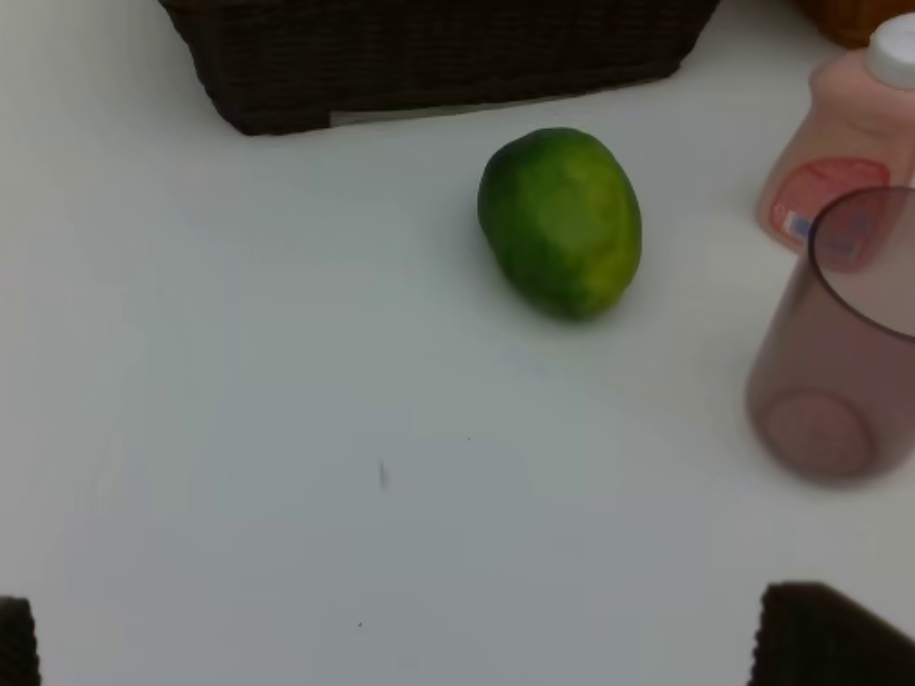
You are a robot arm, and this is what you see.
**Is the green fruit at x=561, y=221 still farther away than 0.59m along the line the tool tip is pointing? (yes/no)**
No

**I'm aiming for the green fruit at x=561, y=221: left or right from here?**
From what I can see, right.

